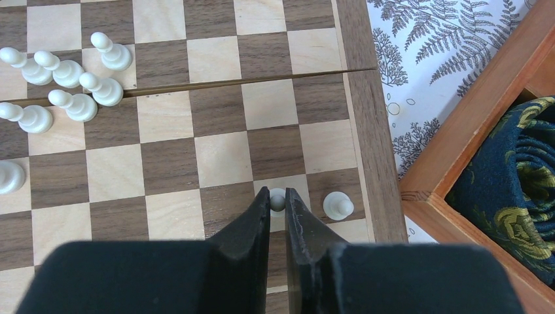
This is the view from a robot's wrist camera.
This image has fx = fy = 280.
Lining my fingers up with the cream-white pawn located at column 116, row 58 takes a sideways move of 0.091 m left.
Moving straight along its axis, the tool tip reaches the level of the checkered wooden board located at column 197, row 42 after 0.082 m.
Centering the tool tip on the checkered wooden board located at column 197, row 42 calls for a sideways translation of 0.049 m left.
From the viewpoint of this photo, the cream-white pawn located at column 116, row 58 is 0.157 m away.
